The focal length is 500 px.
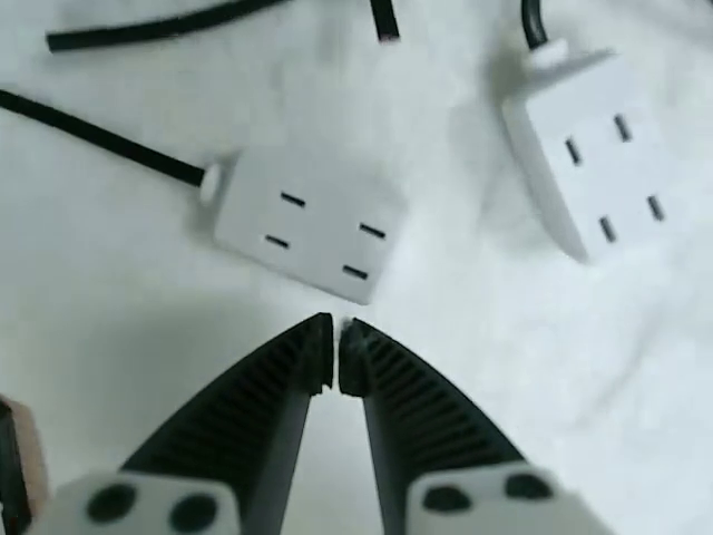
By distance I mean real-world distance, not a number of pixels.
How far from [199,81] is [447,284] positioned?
0.321ft

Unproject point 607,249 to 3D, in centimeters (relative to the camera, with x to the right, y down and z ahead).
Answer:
(7.1, -0.3, 14.1)

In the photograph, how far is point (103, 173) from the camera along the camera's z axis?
0.531 feet

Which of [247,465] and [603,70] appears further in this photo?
[603,70]

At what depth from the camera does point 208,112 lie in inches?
6.10

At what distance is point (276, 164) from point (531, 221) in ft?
0.261

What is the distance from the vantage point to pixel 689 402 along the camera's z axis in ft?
0.524

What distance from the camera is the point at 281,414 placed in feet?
0.321

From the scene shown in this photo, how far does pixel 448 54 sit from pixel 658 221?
75 millimetres

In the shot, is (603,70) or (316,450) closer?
(603,70)

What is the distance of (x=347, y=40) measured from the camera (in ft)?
0.482

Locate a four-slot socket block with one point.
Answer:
(308,229)

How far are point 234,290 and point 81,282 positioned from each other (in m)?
0.052

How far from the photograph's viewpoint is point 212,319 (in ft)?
0.550

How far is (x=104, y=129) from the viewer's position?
158mm

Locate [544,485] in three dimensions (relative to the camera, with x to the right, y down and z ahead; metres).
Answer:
(0.029, 0.034, 0.077)

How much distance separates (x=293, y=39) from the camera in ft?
0.487

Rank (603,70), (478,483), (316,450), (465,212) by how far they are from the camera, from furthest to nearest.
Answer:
1. (316,450)
2. (465,212)
3. (603,70)
4. (478,483)
